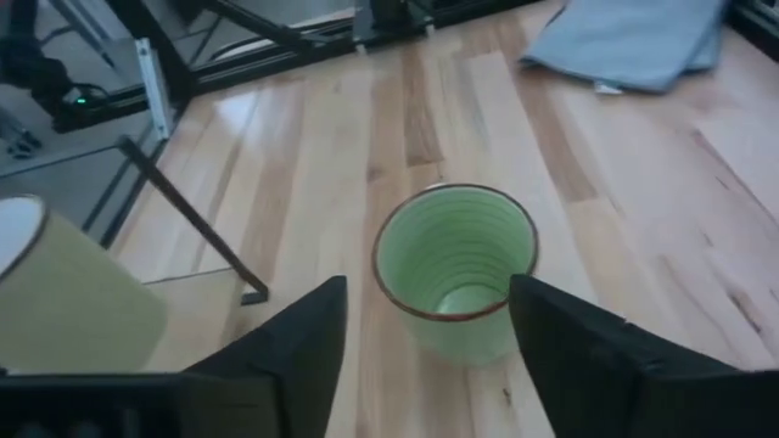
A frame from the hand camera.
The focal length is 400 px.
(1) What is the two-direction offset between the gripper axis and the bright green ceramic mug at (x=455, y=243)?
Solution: right by 3.3 cm, down by 5.2 cm
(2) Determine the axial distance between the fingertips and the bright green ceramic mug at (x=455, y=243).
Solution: 14.6 cm
